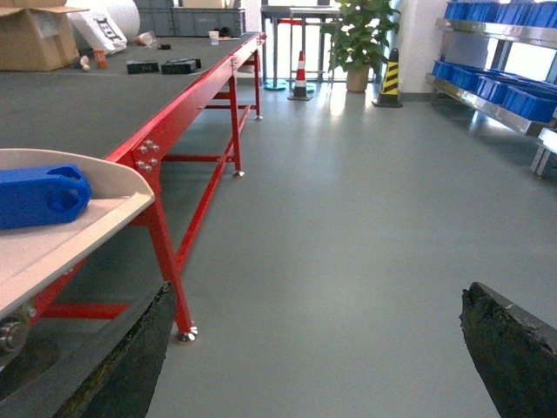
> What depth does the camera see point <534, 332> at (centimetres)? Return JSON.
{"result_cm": 7.7}
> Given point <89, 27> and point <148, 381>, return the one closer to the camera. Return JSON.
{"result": "point <148, 381>"}
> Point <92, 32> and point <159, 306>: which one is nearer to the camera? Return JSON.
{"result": "point <159, 306>"}
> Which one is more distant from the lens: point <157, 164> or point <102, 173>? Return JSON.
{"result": "point <157, 164>"}
